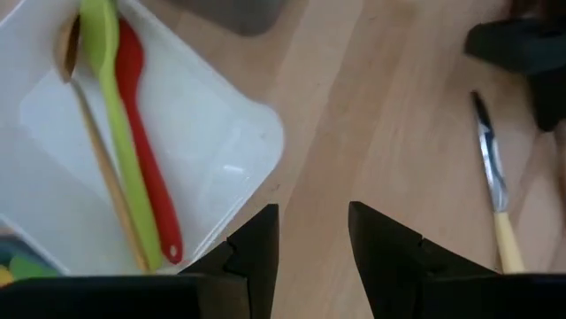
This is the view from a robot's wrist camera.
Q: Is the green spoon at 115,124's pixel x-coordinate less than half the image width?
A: yes
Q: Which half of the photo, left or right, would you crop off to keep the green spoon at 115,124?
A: right
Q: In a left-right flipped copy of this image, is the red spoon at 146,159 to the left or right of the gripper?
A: right
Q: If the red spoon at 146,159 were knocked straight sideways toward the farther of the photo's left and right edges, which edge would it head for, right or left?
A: right
